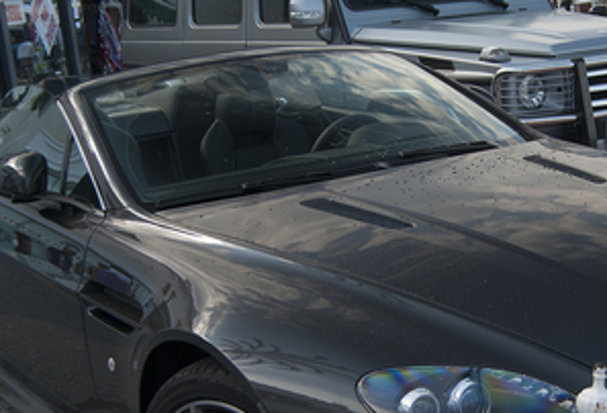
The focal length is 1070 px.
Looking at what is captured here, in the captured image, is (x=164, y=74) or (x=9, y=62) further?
(x=9, y=62)

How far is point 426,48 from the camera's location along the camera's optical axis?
21.6ft

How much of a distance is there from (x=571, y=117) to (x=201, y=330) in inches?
160

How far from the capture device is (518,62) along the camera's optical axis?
6.19m

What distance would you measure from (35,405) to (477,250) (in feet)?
5.71

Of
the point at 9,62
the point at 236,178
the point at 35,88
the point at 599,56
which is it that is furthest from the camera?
the point at 9,62

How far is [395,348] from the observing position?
91.3 inches

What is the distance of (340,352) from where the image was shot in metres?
2.36

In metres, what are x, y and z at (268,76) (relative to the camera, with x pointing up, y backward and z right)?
(0.47, -3.95, -0.12)

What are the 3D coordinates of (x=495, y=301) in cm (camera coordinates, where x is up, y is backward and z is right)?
(-22, -248, 45)

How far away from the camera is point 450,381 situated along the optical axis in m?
2.21

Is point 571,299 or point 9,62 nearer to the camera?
point 571,299

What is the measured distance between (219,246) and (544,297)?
908 millimetres

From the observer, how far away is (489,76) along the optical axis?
20.2 feet

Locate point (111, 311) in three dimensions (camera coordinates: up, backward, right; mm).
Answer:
(-297, -3060, -538)

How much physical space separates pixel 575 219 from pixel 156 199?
1.26m

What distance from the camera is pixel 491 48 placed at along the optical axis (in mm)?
6166

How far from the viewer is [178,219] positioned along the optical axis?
3.17 m

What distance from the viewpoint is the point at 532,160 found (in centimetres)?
362

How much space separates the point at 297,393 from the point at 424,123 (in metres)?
1.77

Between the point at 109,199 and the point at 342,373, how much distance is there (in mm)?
1287

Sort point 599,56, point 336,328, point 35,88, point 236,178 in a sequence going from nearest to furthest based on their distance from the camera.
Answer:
point 336,328 → point 236,178 → point 35,88 → point 599,56

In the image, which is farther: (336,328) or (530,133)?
(530,133)
